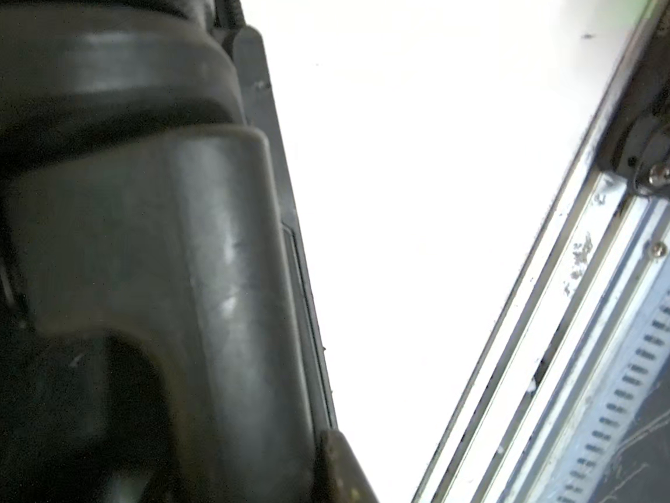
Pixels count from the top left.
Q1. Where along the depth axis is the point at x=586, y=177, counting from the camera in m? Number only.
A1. 0.287

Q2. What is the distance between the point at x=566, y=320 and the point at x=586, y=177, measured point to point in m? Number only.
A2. 0.092

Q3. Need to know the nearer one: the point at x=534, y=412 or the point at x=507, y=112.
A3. point at x=507, y=112

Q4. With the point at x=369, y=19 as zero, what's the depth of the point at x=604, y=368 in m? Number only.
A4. 0.103

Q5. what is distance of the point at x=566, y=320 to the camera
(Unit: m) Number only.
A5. 0.311

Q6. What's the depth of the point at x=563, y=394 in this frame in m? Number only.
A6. 0.325

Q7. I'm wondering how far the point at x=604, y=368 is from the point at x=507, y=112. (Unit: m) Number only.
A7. 0.190

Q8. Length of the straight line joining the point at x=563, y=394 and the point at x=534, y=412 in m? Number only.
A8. 0.023

